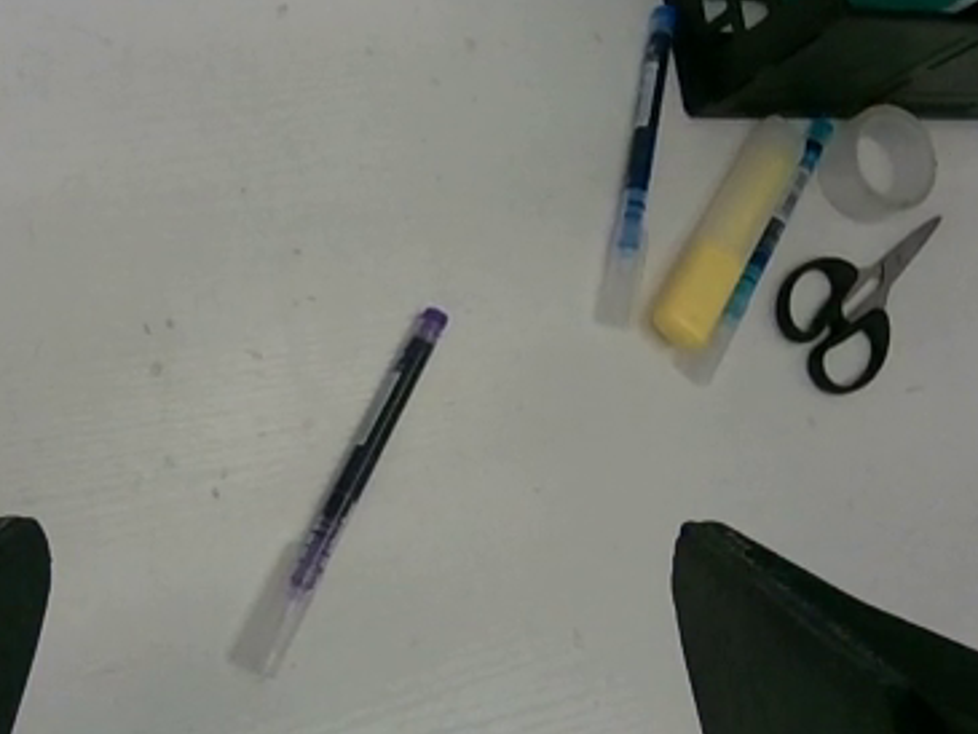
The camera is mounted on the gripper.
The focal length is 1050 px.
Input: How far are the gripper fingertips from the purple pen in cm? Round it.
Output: ~21 centimeters
